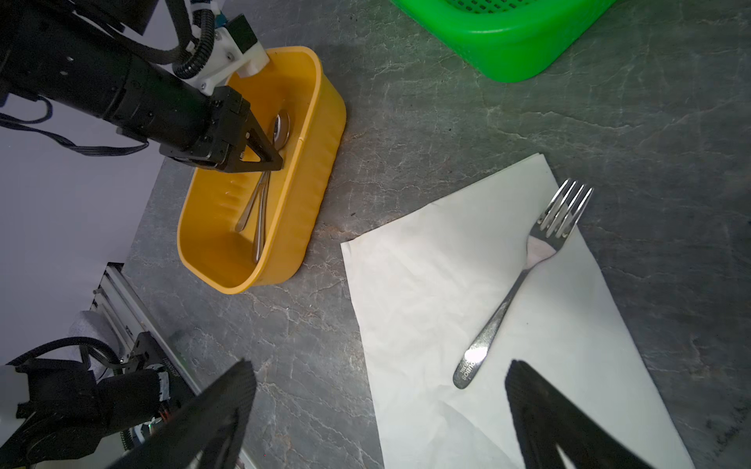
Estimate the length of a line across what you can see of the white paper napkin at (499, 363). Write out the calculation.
True span ≈ 19.7 cm
Opposite edges: (376, 421), (617, 310)
Span in the image = sqrt((617 - 376)^2 + (421 - 310)^2) = 265 px
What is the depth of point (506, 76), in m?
0.216
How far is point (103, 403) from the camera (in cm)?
29.6
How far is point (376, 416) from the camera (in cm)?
22.8
